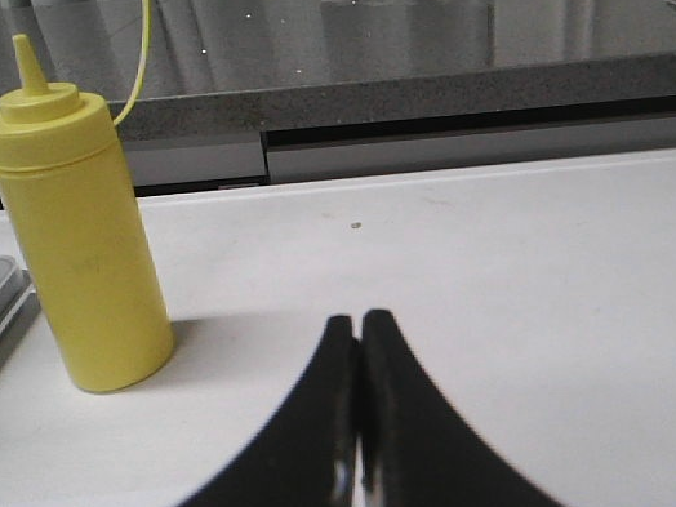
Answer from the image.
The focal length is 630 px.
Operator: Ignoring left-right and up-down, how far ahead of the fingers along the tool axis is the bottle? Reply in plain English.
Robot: Something like 19.2 cm.
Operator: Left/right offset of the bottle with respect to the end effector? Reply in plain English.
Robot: Estimate: 14.8 cm to the left.
